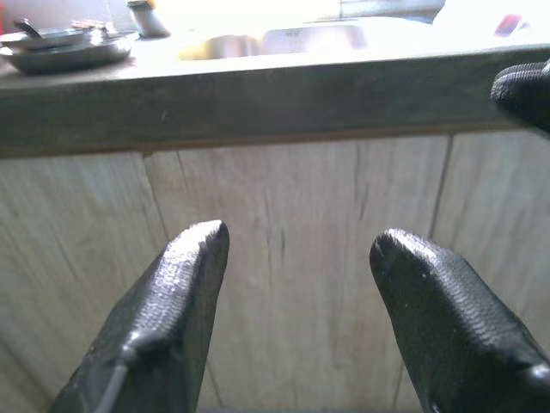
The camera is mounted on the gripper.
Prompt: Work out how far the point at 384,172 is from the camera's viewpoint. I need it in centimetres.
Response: Around 42.9cm.

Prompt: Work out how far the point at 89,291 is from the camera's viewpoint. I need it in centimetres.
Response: Around 59.8cm.

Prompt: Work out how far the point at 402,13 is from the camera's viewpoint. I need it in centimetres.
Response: Around 77.5cm.

